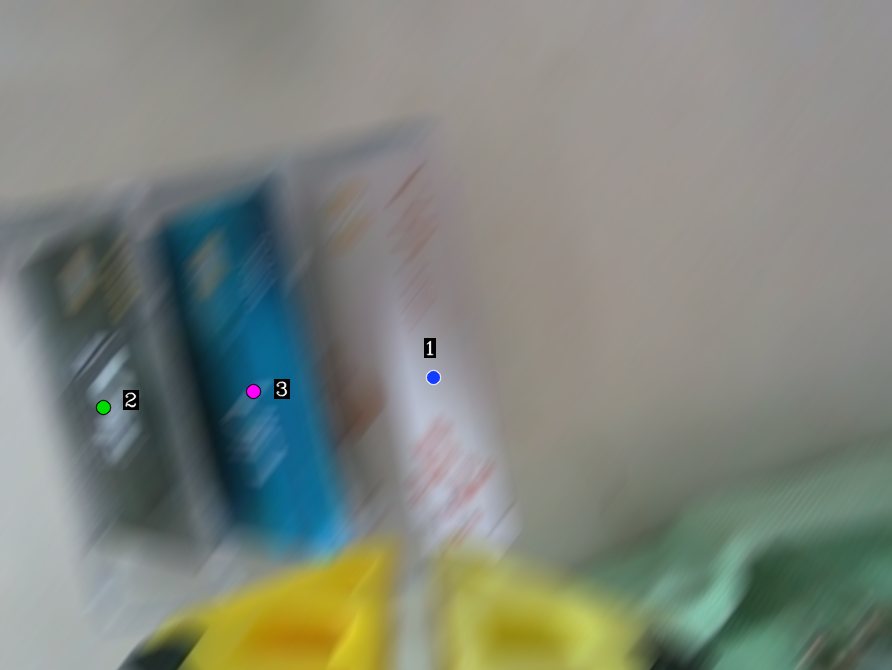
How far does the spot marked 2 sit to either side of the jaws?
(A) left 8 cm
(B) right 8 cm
(A) left 8 cm
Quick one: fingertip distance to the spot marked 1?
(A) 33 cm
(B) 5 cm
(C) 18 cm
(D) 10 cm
(B) 5 cm
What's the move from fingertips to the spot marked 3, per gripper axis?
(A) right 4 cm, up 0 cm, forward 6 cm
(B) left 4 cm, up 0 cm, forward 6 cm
(B) left 4 cm, up 0 cm, forward 6 cm
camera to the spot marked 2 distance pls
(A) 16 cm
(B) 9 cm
(A) 16 cm
